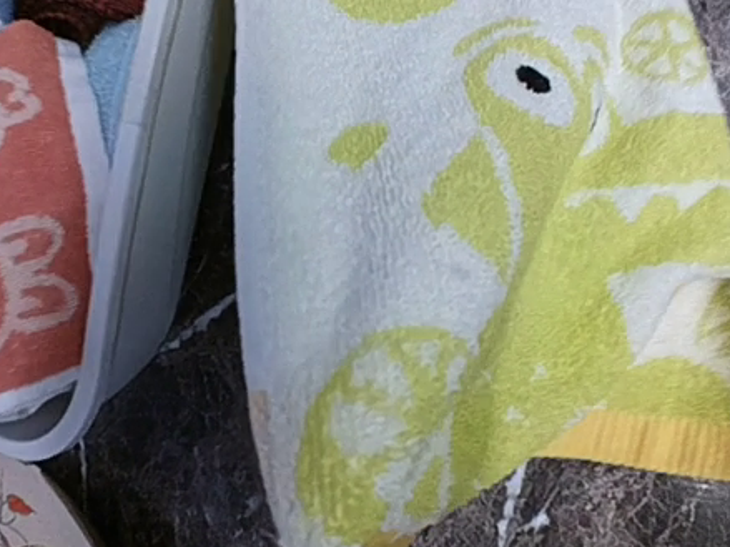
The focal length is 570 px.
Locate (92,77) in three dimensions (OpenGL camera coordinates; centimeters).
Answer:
(-10.0, 7.4, -18.7)

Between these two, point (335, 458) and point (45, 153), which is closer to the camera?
point (335, 458)

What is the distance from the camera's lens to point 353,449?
0.271 ft

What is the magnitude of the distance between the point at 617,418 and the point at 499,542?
0.077 metres

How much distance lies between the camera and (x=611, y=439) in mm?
182

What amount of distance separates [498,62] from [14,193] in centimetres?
15.2

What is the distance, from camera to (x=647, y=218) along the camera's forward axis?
14.1 centimetres

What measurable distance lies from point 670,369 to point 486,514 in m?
0.095

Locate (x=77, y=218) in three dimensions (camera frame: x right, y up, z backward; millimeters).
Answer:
(-96, 19, -173)

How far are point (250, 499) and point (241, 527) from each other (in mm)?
18

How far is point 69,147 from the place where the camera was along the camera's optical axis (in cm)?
17.3

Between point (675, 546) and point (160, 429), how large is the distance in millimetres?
242

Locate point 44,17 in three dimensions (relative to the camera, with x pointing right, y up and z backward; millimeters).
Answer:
(-117, 97, -174)

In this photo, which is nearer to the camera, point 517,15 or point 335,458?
point 335,458

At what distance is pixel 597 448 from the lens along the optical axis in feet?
0.605

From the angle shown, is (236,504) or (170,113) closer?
(170,113)

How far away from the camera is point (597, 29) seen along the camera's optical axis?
0.150 m

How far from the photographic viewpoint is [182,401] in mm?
256

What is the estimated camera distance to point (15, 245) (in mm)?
158

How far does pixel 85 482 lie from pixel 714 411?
1.013 ft

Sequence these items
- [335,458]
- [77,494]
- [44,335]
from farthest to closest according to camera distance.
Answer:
1. [77,494]
2. [44,335]
3. [335,458]

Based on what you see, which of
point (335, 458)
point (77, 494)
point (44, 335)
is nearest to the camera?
point (335, 458)

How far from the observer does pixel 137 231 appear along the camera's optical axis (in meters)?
0.181
